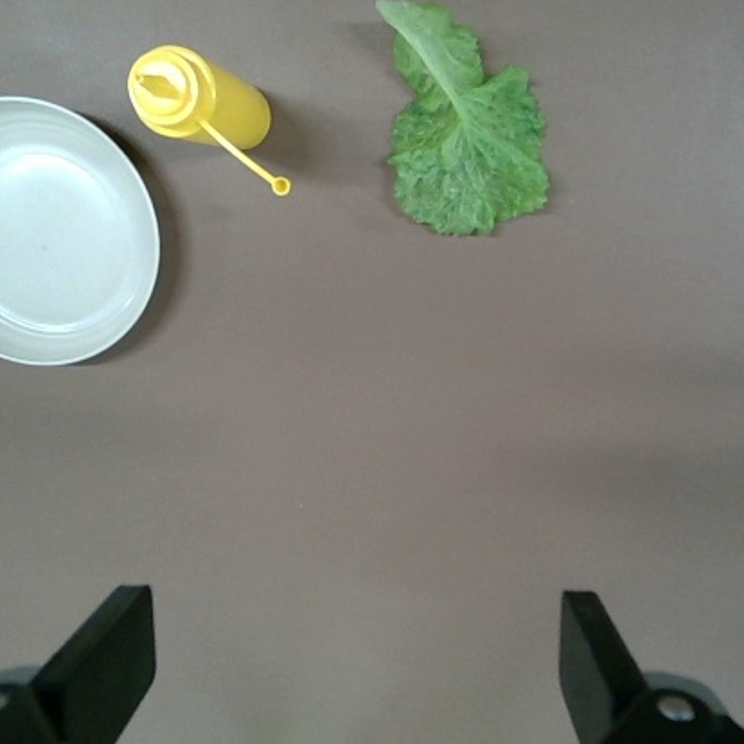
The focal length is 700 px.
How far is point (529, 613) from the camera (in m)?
0.60
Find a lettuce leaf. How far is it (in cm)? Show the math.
Position in the image: (469, 133)
Opposite edges: (456, 23), (473, 233)
Span in the image = √((473 − 456)² + (233 − 23)²) = 211 px
Physical span ≈ 14.3 cm
Distance = focal length × physical span / span in the image = 700 × 14.3 / 211 = 47.4 cm
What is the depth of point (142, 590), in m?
0.14
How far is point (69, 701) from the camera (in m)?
0.11
